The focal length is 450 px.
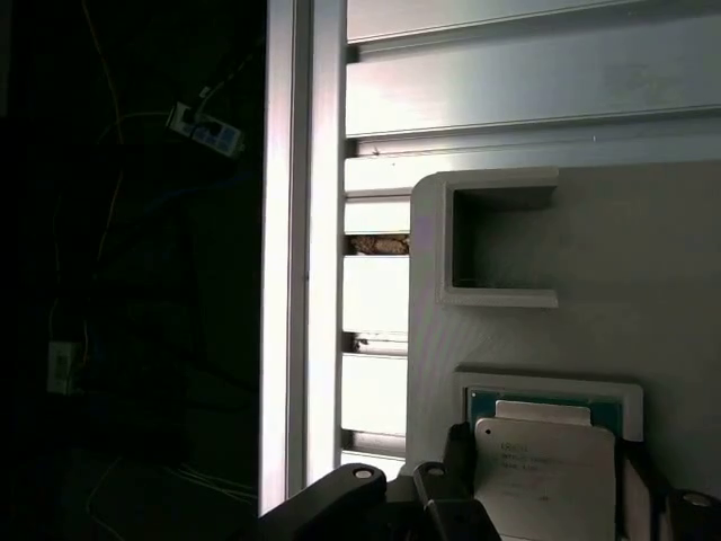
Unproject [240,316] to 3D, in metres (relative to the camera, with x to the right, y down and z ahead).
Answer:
(-0.285, 0.089, 1.080)

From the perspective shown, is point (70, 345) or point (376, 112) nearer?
point (376, 112)

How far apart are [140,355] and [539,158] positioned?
1245mm

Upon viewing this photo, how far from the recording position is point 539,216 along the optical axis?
0.449 ft

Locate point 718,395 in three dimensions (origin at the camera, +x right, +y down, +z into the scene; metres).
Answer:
(0.098, 0.032, 0.121)

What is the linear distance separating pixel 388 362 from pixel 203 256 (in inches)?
41.33

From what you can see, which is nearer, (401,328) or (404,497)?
(404,497)

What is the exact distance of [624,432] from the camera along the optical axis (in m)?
0.140

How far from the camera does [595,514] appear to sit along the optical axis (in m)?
0.143

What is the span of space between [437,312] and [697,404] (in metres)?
0.077

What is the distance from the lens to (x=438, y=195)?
0.492 feet

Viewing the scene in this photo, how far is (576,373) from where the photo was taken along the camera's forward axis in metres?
0.140

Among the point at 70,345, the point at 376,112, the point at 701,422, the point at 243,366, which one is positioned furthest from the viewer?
the point at 70,345

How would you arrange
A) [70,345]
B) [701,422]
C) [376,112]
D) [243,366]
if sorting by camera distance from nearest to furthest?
1. [701,422]
2. [376,112]
3. [243,366]
4. [70,345]

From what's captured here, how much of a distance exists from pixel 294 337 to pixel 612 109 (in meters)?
0.129

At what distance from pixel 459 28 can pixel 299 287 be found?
108 mm

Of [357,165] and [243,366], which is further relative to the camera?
[243,366]

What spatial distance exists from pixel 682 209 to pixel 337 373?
11.8 cm

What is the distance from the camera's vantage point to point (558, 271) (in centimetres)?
13.5

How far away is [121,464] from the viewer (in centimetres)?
119.8

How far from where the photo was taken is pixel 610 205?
13.2cm

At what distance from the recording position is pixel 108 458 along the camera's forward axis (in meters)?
1.213

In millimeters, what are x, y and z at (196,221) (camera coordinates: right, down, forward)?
(-412, -147, 1134)
